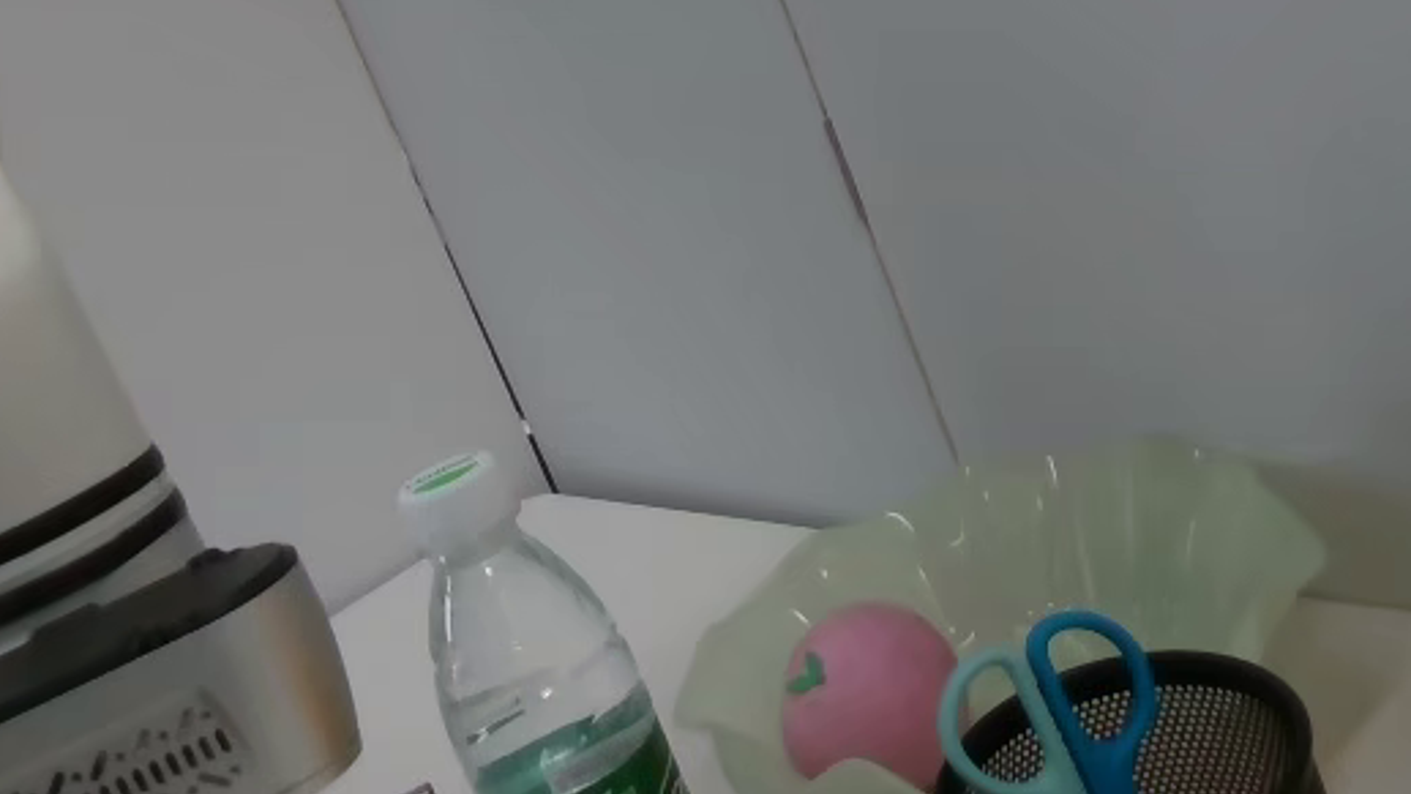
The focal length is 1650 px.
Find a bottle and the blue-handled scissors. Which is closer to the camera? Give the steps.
Bottle: pixel (547, 705), depth: about 48.6 cm
Blue-handled scissors: pixel (1084, 787), depth: about 37.2 cm
Depths: 37.2 < 48.6
Answer: blue-handled scissors
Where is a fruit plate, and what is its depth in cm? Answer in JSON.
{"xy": [1164, 536], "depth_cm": 59.4}
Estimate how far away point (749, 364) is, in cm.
80.5
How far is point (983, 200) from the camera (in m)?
0.628
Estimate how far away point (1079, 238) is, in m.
0.598
